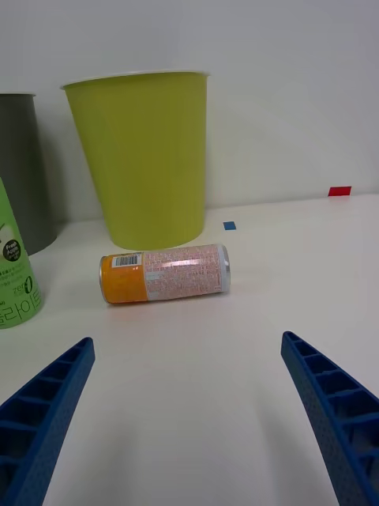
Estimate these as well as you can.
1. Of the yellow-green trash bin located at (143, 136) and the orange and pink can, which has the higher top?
the yellow-green trash bin
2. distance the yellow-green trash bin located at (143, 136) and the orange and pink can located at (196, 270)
185 mm
